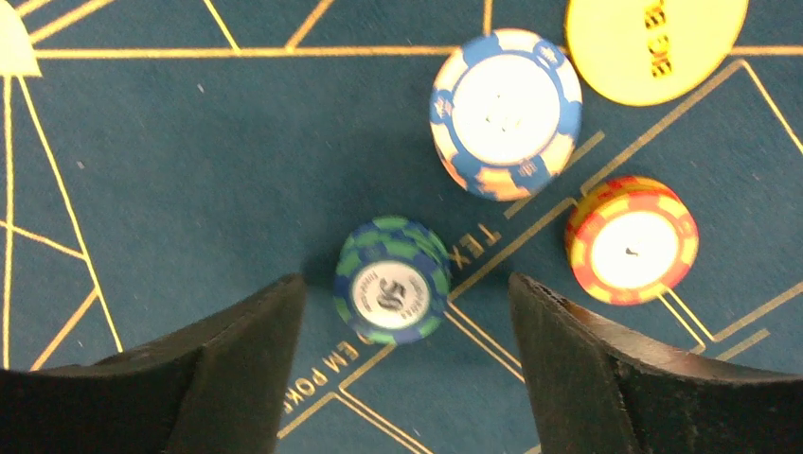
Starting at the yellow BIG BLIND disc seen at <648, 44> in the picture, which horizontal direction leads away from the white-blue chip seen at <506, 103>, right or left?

right

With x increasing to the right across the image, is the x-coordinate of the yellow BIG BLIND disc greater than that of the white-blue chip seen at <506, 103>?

yes

